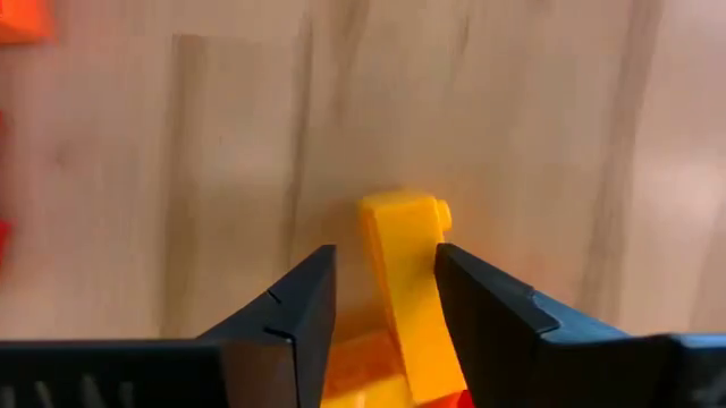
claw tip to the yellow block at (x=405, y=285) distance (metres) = 0.007
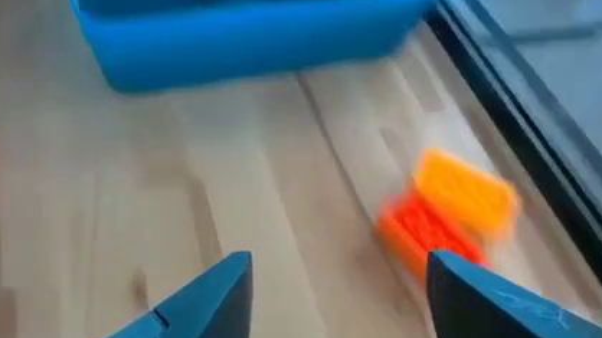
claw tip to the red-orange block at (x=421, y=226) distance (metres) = 0.177
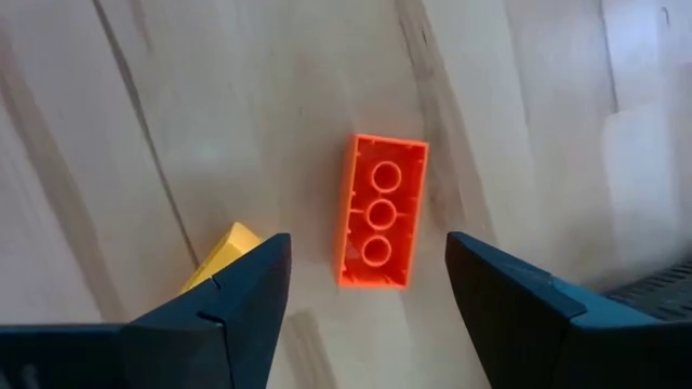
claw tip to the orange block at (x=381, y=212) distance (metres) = 0.043
